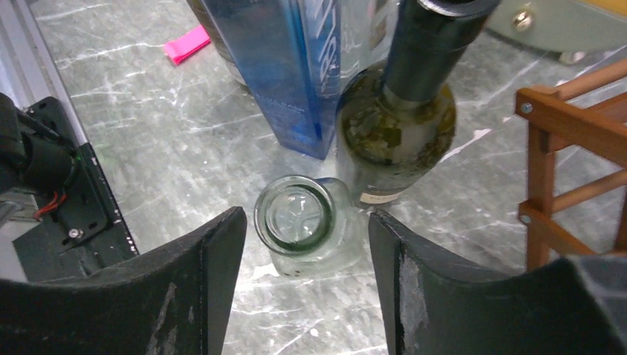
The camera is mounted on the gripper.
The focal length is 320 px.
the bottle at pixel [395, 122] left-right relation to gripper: right
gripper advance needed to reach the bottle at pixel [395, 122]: 1.9 inches
